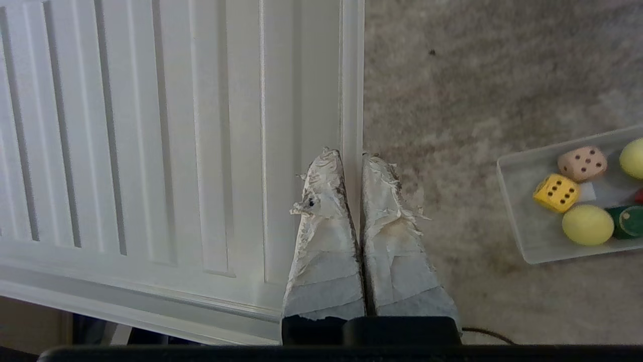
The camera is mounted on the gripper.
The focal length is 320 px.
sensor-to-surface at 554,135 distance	588 millimeters
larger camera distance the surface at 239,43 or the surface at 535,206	the surface at 535,206
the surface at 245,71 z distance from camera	173 millimeters
